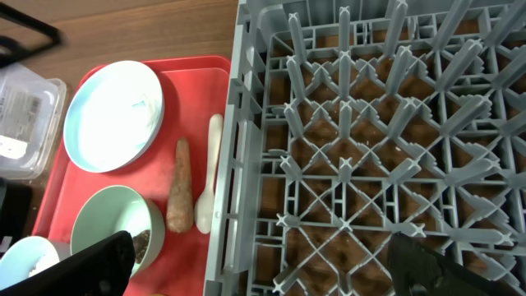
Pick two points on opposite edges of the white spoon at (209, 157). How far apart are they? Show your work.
Physical size ≈ 15.6 cm
Edges: (201, 232), (214, 114)
Size in the image = √((214 − 201)² + (232 − 114)²) = 119 px
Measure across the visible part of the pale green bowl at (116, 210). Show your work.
Physical size ≈ 11.3 cm
Edges: (80, 213), (162, 243)
Size in the image = √((162 − 80)² + (243 − 213)²) = 87 px
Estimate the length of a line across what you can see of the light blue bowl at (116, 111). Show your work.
Physical size ≈ 18.4 cm
Edges: (88, 170), (141, 63)
Size in the image = √((141 − 88)² + (170 − 63)²) = 119 px
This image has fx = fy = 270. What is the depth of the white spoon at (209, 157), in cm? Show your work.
Distance from the camera = focal length × physical size ÷ size in the image = 270 × 15.6 ÷ 119 = 35.4 cm
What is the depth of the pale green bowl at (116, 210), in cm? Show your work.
Distance from the camera = focal length × physical size ÷ size in the image = 270 × 11.3 ÷ 87 = 35.1 cm
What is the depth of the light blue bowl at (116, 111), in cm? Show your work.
Distance from the camera = focal length × physical size ÷ size in the image = 270 × 18.4 ÷ 119 = 41.7 cm
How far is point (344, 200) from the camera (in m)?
0.288
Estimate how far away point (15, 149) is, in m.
0.420
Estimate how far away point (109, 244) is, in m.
0.080
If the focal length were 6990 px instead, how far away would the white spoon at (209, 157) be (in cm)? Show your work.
Distance from the camera = focal length × physical size ÷ size in the image = 6990 × 15.6 ÷ 119 = 916.3 cm
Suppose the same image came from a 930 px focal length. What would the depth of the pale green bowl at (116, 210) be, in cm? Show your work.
Distance from the camera = focal length × physical size ÷ size in the image = 930 × 11.3 ÷ 87 = 120.8 cm
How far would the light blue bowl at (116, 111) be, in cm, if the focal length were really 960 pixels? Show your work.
Distance from the camera = focal length × physical size ÷ size in the image = 960 × 18.4 ÷ 119 = 148.4 cm
